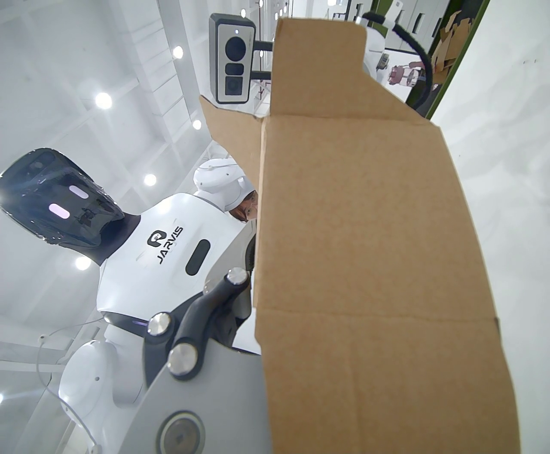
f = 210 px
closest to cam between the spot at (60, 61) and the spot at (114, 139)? the spot at (60, 61)
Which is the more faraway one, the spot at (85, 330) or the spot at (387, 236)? My answer is the spot at (85, 330).
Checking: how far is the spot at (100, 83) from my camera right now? Maybe 3.37 meters.
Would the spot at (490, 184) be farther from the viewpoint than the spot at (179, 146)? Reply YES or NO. NO.
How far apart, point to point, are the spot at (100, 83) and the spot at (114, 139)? ~0.96 meters
